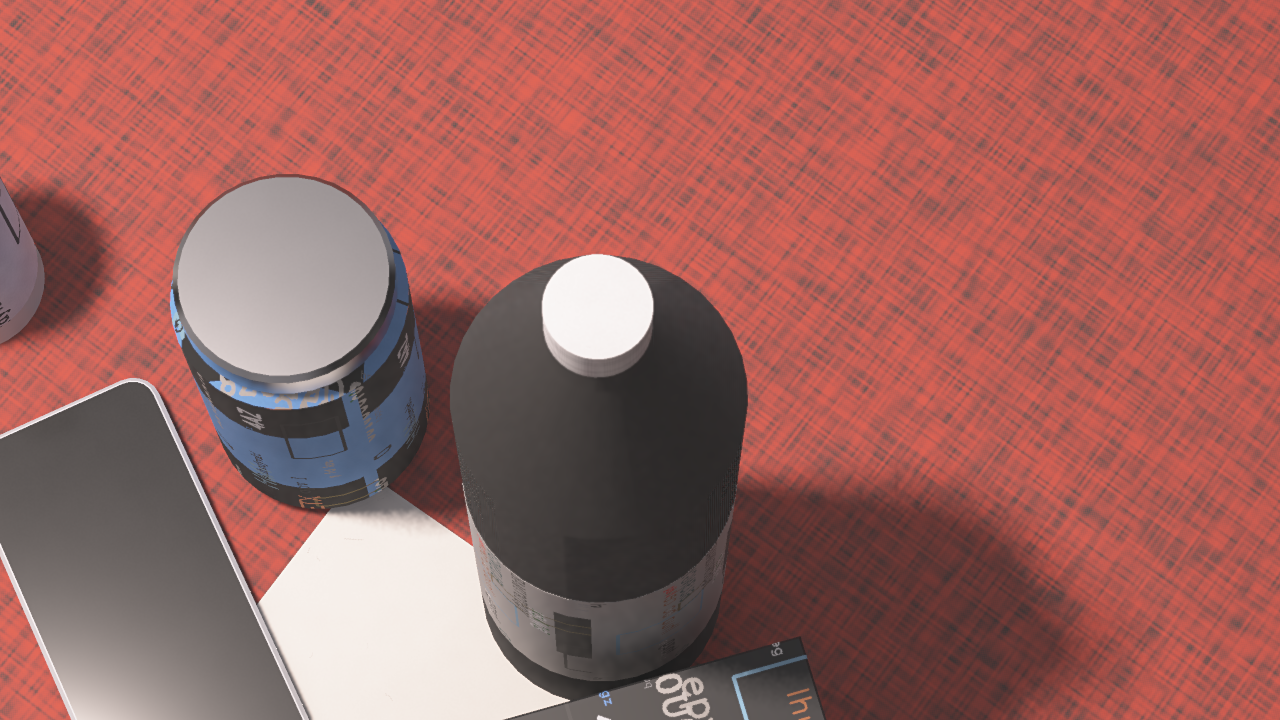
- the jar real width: 7.6 centimeters
